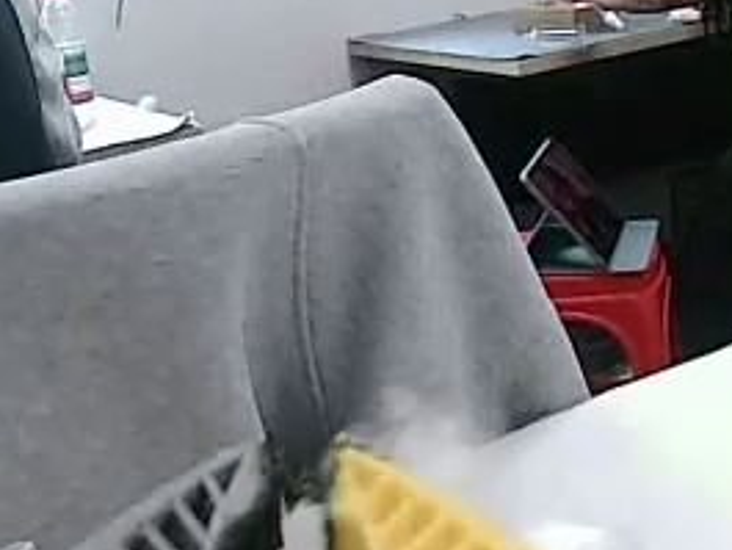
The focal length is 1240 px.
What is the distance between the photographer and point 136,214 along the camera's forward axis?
55.2 cm

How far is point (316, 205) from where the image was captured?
0.596m

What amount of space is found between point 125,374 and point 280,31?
94.11 inches

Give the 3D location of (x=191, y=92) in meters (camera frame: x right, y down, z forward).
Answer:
(-0.397, -0.416, 2.831)

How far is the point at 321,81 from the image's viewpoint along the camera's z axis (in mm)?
2941

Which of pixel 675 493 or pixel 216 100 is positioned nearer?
pixel 675 493

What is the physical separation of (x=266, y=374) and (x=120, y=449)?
78 mm

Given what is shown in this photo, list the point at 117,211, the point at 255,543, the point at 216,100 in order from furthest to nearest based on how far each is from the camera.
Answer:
the point at 216,100 → the point at 117,211 → the point at 255,543

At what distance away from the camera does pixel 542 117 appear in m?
2.347

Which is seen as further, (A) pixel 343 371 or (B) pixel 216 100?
(B) pixel 216 100

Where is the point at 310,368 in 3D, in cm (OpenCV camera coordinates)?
(-2.7, 4.6, 62.1)

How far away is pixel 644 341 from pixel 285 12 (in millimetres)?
1505

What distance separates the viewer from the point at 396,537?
11.4cm

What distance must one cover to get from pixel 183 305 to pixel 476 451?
18.2 centimetres

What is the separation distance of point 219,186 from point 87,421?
0.395 ft

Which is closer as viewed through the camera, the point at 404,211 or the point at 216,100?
the point at 404,211

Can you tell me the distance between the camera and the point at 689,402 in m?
0.669

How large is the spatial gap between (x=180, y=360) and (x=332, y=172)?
0.114 m

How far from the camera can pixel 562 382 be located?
67.3cm

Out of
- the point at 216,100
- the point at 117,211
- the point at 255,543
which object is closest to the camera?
the point at 255,543

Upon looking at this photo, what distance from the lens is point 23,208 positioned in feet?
1.721

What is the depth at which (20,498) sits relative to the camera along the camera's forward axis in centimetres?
55.6

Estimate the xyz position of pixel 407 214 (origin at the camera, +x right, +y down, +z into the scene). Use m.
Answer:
(0.021, -0.030, 0.618)
